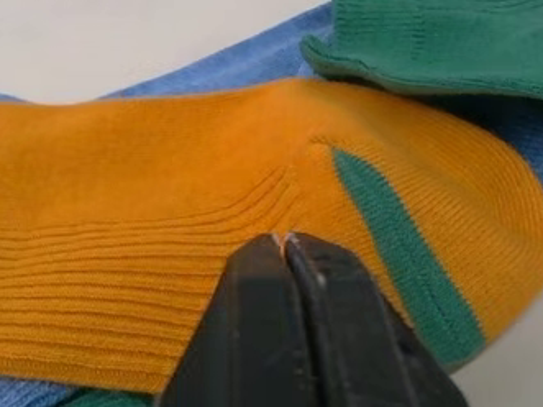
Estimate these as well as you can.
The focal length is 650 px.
Question: Depth reading at the spot at pixel column 538, row 194?
Answer: Its depth is about 12.6 cm.

Question: How far does the spot at pixel column 48, row 202 lie from the point of view of this shot?
Answer: 13.6 cm, roughly.

Question: i need the depth for the spot at pixel column 433, row 135
Answer: 13.6 cm from the camera.

Question: How much distance separates the camera from the spot at pixel column 40, row 20?
Answer: 22.2 cm from the camera.

